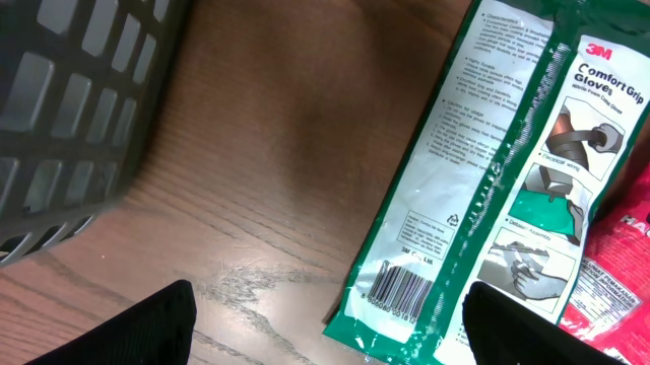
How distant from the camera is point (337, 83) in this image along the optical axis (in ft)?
0.763

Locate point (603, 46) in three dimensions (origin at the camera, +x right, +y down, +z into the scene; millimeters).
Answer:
(185, -92, 218)

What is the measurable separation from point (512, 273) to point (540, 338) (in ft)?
0.573

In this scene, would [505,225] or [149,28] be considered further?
[505,225]

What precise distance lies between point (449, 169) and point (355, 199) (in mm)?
66

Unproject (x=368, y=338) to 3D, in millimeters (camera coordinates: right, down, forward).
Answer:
(28, 105, 222)

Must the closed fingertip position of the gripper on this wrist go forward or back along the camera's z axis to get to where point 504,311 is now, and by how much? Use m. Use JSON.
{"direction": "back", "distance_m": 0.021}

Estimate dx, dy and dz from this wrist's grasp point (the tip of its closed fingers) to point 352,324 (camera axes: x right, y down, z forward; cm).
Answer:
(1.8, 6.2, 12.8)

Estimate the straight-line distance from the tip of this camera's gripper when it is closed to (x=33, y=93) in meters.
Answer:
0.122

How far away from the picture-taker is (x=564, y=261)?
210 mm

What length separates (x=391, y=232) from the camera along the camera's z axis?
221 millimetres

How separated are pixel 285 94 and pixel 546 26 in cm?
18.2

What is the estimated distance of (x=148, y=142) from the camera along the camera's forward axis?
0.752 ft

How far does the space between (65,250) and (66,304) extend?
0.124 ft

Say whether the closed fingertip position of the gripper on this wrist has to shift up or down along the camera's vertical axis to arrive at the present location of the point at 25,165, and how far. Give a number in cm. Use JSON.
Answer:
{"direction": "up", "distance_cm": 4.0}

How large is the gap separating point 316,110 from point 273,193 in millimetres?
66

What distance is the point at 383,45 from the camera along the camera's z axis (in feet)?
0.766

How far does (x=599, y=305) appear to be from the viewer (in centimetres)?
20.6

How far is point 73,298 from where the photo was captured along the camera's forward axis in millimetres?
228

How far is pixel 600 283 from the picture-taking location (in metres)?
0.206

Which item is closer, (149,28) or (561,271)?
(149,28)

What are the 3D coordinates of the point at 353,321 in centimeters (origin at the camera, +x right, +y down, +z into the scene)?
(1.8, 9.4, 22.3)

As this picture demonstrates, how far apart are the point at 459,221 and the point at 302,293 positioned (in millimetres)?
119

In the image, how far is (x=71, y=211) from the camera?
157 mm
